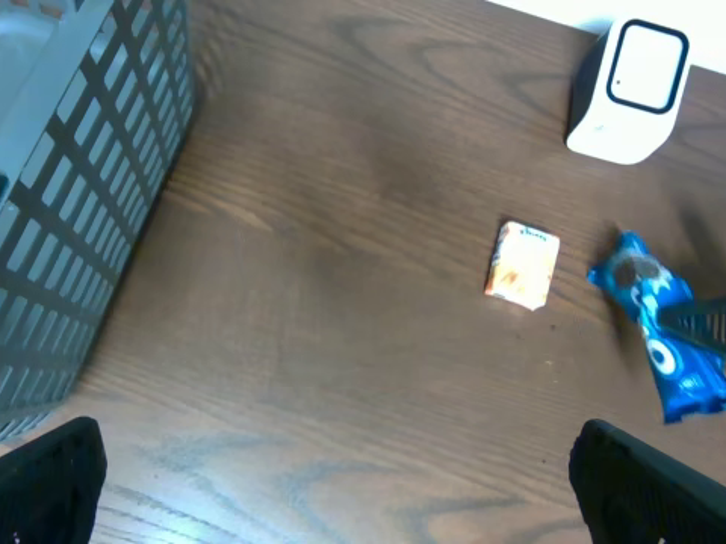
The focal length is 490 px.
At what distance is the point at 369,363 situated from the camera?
0.457m

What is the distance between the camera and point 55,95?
0.197 m

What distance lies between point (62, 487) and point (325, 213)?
16.42 inches

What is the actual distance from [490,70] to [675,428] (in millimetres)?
418

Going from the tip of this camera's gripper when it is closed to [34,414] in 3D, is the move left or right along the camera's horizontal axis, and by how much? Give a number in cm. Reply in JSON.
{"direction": "left", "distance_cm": 22.6}

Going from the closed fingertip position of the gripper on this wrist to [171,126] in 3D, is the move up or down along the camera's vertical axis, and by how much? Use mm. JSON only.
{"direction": "up", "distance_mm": 156}

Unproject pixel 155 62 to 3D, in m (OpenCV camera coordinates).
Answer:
(-0.137, -0.138, 0.315)

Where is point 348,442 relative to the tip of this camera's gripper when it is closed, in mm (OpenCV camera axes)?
(-7, 118, 342)

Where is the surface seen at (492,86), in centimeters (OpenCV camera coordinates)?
(14.4, -20.8, 55.8)

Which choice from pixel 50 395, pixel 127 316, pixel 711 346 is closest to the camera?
pixel 50 395

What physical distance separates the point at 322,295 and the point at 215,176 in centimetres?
16.0

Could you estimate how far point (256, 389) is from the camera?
1.427ft

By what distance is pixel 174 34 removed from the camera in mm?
332

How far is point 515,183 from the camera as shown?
53.0 cm

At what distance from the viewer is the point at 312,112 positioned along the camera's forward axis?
0.515m

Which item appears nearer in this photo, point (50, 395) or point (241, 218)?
point (50, 395)

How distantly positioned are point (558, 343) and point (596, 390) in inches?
2.21

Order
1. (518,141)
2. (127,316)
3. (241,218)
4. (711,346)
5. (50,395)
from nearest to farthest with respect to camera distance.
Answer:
(50,395) < (711,346) < (127,316) < (241,218) < (518,141)

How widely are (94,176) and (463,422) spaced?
0.364 meters

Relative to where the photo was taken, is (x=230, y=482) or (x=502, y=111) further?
(x=502, y=111)

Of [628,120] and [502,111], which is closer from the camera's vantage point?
[628,120]

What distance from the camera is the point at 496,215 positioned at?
517mm

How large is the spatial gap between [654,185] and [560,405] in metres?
0.273

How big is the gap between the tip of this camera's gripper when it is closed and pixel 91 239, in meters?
0.277

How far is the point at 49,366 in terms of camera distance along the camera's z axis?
31.7 cm

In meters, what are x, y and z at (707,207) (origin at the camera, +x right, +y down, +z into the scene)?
(0.379, -0.071, 0.561)

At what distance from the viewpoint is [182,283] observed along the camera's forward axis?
44.8 cm
